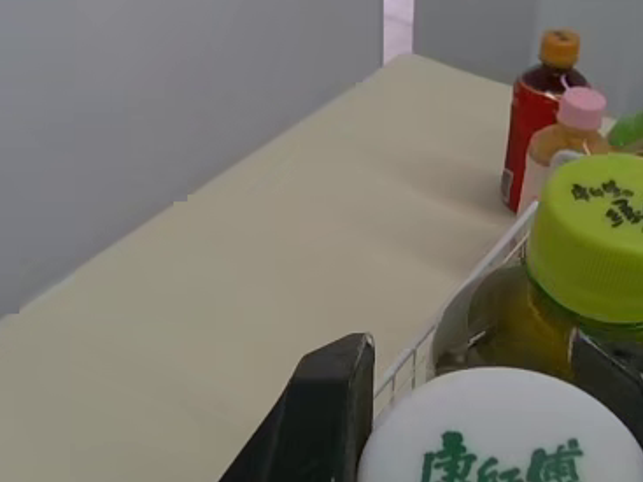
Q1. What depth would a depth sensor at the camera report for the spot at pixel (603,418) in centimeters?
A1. 6.9 cm

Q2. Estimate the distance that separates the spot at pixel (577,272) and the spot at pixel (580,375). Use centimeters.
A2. 2.4 cm

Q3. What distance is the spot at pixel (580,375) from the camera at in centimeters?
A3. 8.6 cm

